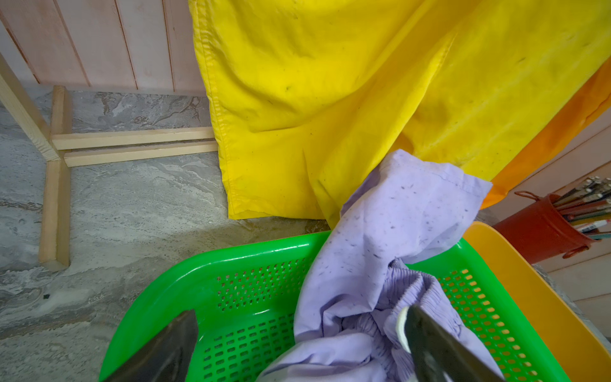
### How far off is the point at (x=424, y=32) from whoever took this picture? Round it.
Around 17 centimeters.

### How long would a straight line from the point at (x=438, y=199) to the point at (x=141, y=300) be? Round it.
Around 24 centimeters.

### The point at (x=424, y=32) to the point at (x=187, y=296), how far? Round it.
Around 27 centimeters.

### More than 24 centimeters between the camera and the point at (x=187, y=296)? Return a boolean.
False

